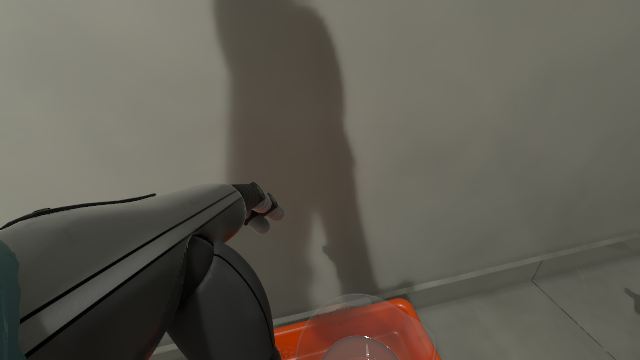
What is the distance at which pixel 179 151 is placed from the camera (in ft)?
1.145

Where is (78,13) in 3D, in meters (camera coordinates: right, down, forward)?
(-0.251, -0.173, 0.258)

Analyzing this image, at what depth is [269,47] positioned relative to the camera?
30.5 centimetres

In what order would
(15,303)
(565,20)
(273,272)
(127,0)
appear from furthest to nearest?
(273,272) > (565,20) > (127,0) > (15,303)

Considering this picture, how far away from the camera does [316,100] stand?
34.8cm

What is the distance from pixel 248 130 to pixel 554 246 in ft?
2.654

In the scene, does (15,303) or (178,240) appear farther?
(178,240)

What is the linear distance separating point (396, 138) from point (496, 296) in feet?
1.905

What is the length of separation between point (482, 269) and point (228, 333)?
0.745 meters

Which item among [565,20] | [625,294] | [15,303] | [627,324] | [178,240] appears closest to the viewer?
[15,303]

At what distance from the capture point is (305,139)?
0.374 m

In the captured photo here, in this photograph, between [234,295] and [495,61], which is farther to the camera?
[495,61]

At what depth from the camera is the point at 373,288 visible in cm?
59.8

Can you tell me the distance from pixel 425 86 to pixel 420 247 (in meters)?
0.349

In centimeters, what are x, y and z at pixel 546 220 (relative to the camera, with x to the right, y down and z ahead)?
(53.3, 9.5, 58.5)

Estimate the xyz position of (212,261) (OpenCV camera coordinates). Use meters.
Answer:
(-0.034, 0.026, 0.079)

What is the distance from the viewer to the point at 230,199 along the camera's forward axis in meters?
0.115

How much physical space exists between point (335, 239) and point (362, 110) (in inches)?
10.04

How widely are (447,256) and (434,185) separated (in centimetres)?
22.5

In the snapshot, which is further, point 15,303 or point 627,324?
point 627,324

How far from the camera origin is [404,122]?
1.277 feet

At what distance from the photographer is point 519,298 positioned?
656 millimetres

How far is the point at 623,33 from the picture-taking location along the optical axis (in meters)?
0.380
